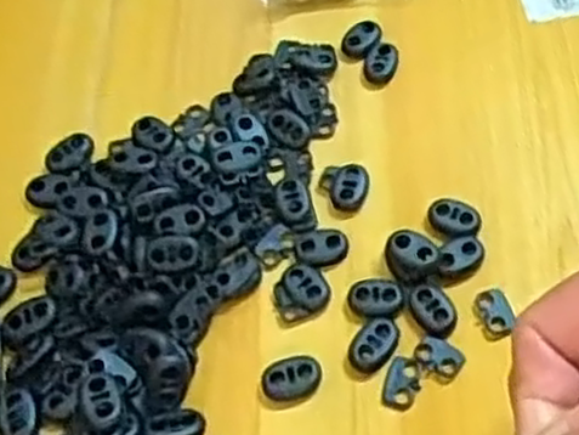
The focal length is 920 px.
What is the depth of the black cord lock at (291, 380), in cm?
34.2
